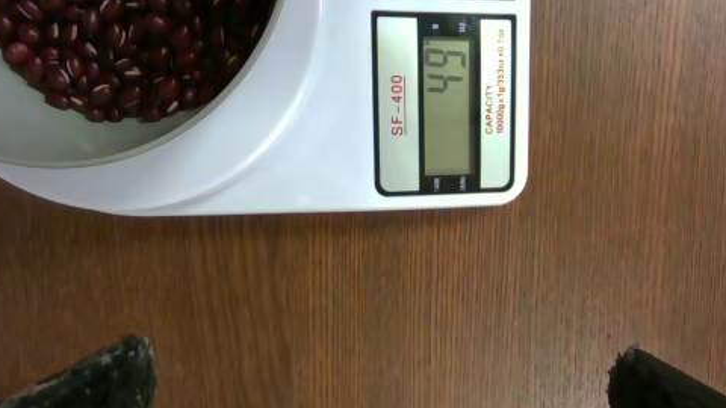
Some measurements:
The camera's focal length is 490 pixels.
The estimate for the length of the display at (448, 147) is 0.052 metres.
Edge to edge, the display at (448, 147) spans 0.018 metres.
The distance from the camera to the display at (448, 147) is 0.192 metres.
The Euclidean distance from the scale at (368, 121) to the display at (448, 147) measures 0.033 metres.
